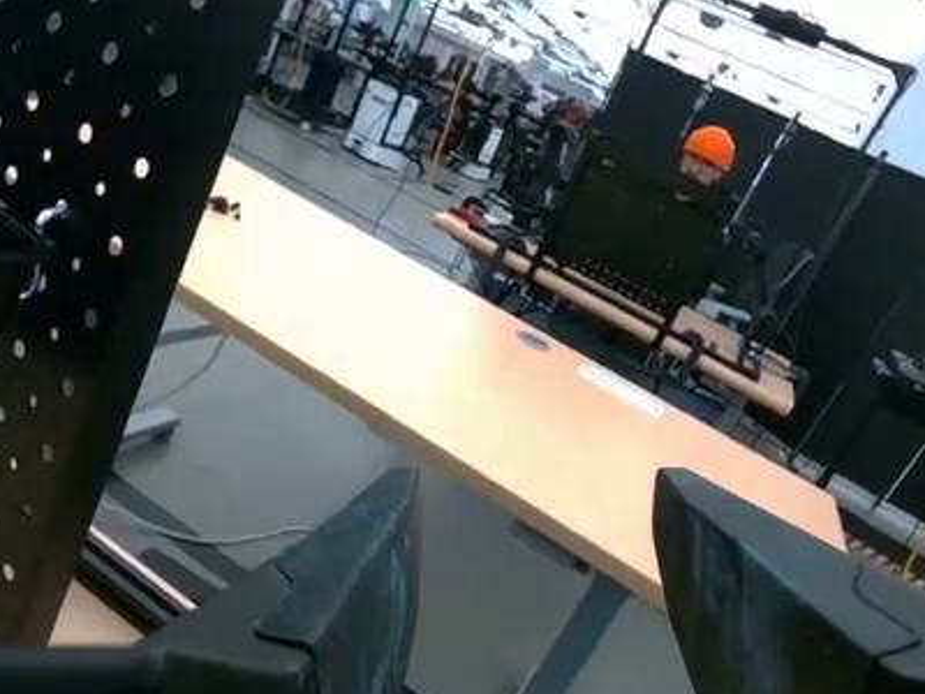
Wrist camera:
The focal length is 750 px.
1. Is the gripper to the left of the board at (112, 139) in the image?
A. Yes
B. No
B
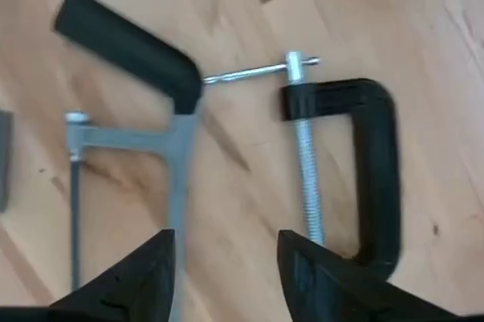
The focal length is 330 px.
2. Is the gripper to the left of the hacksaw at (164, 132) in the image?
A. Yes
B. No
B
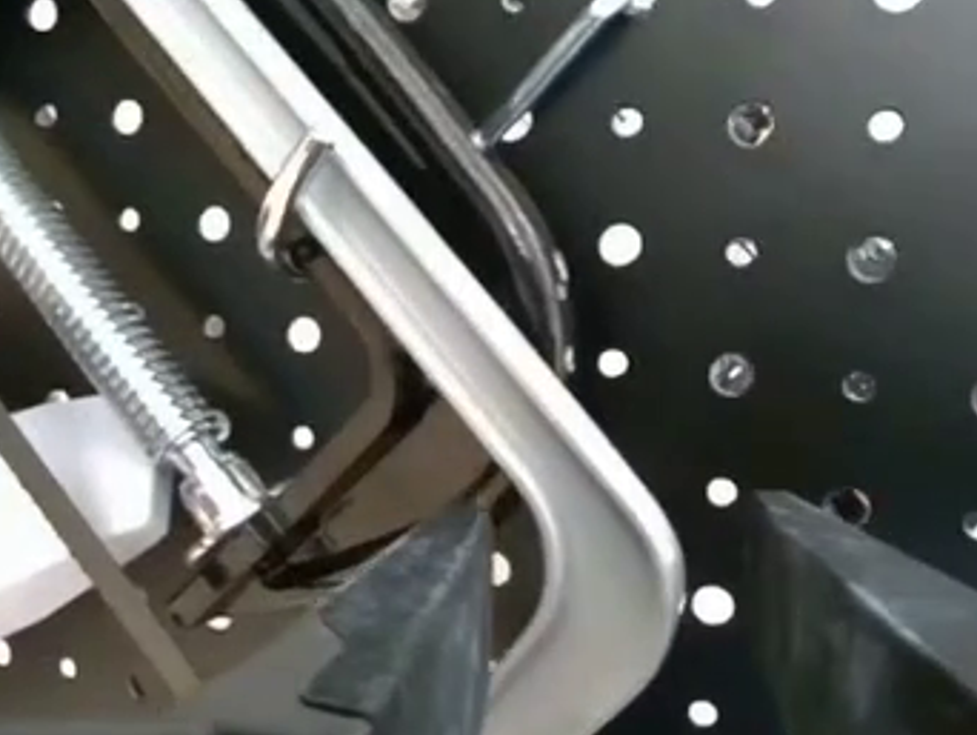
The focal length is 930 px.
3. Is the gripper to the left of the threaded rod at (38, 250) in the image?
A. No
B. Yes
A
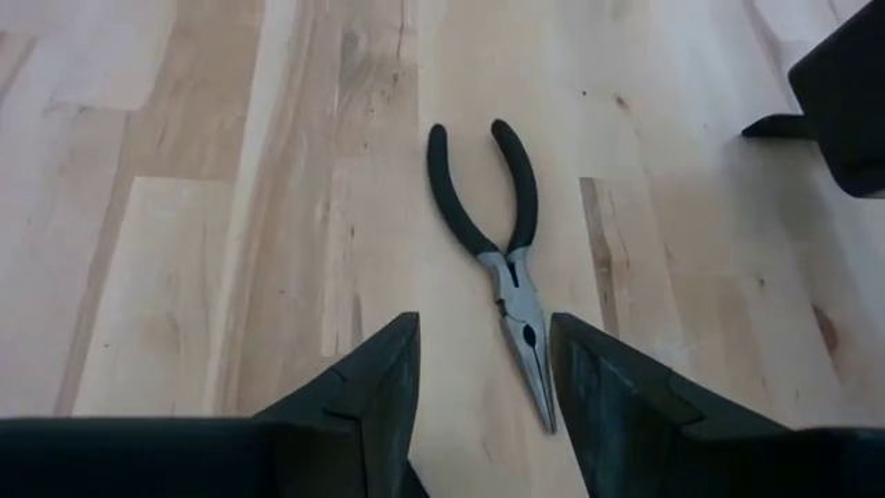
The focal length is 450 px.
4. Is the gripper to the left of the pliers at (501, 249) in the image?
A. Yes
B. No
A
